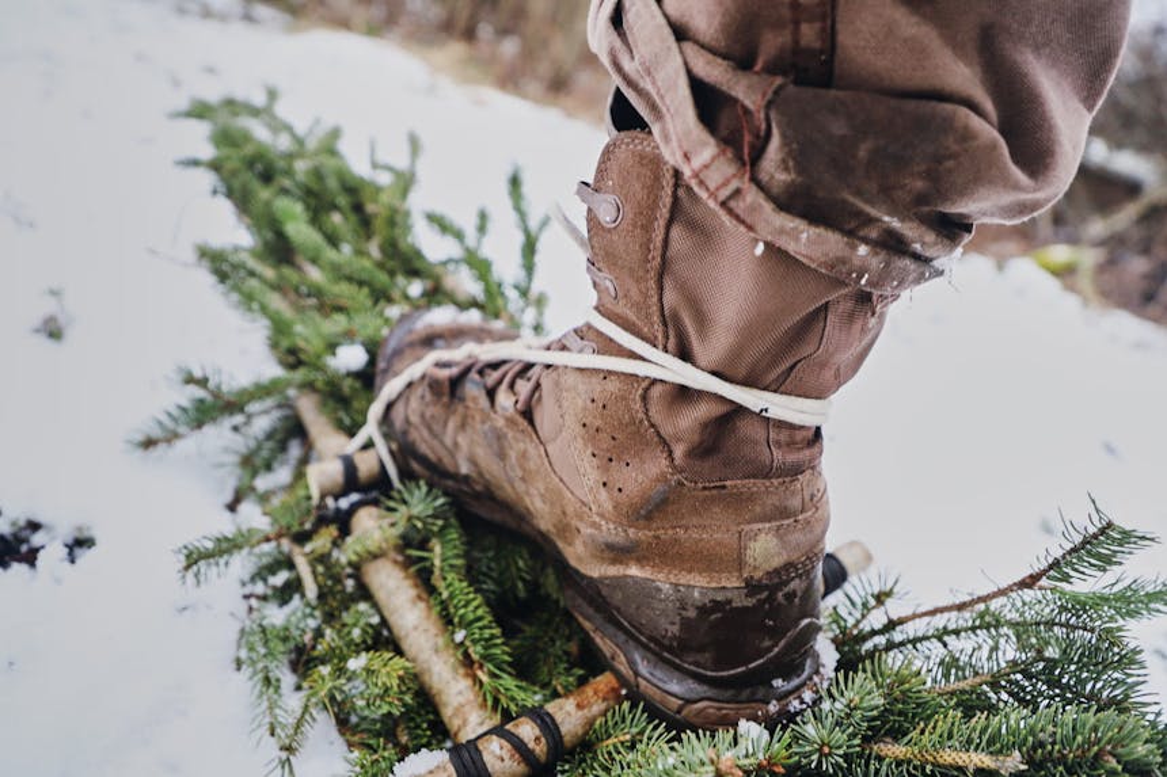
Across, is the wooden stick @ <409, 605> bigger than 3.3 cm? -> no
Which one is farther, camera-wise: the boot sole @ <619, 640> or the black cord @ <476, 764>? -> boot sole
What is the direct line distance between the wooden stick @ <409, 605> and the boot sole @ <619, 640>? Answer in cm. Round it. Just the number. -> 10
